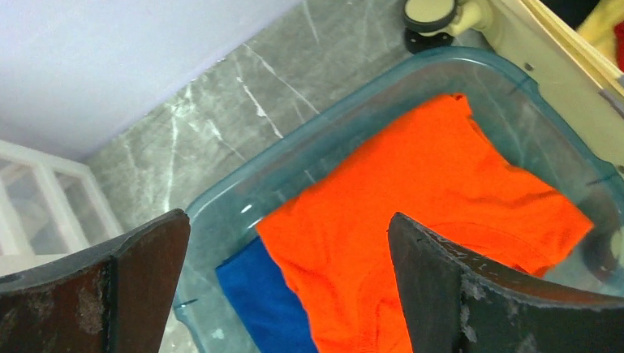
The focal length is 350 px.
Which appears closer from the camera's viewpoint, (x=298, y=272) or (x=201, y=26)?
(x=298, y=272)

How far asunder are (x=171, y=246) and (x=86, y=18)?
27.2 centimetres

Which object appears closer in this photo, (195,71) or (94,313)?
(94,313)

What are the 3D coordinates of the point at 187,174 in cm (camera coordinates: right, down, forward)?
(-14.7, -0.2, 40.9)

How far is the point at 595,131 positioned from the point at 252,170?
299 millimetres

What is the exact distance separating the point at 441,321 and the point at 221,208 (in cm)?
29.2

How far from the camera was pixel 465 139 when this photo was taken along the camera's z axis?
336mm

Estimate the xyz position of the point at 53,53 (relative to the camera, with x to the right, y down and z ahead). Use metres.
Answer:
(-0.230, -0.109, 0.301)

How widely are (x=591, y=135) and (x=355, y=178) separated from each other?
210mm

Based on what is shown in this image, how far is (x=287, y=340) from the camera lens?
0.344 metres

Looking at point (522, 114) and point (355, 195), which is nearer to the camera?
point (355, 195)

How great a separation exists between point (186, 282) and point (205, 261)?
37 mm

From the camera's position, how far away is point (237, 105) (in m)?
0.418

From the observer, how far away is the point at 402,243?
130 mm

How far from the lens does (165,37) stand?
1.186 feet

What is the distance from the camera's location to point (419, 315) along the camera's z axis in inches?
4.39

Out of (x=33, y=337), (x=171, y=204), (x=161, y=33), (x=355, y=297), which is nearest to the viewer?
(x=33, y=337)

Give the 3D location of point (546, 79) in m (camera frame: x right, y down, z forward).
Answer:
(0.212, -0.088, 0.320)

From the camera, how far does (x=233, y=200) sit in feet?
1.201

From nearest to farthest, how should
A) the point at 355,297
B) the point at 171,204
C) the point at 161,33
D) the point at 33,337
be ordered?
the point at 33,337
the point at 355,297
the point at 161,33
the point at 171,204

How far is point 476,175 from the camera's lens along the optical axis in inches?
12.95

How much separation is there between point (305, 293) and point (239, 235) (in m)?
0.106

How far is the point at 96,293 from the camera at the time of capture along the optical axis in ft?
0.267
